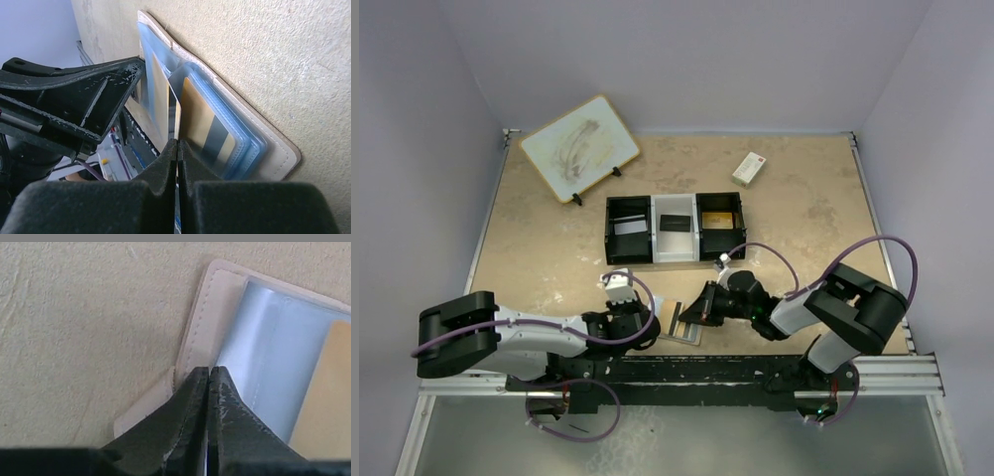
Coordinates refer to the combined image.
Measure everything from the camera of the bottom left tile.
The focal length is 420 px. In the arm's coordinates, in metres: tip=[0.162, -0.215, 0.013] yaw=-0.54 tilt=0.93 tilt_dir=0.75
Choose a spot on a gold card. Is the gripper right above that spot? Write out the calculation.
Gold card: at (350, 394)
Going straight down, the gripper lands at: (201, 374)
Gap right in the image: about 0.057 m
Gap up in the image: about -0.009 m
Image right, in the arm's axes = (cos(yaw), sin(yaw)) = (cos(-0.54), sin(-0.54)) = (0.858, -0.514)
Image up, in the arm's axes = (-sin(yaw), cos(yaw)) = (0.514, 0.858)
Move = gap right * image right + gap up * image up = 0.057 * (0.858, -0.514) + (-0.009) * (0.514, 0.858) = (0.044, -0.037) m
New position = tip + move = (0.162, -0.215) + (0.044, -0.037) = (0.206, -0.252) m
Length of the move = sqrt(0.044^2 + (-0.037)^2) = 0.057 m
Lined up (within 0.02 m)? 0.057 >= 0.02, so no
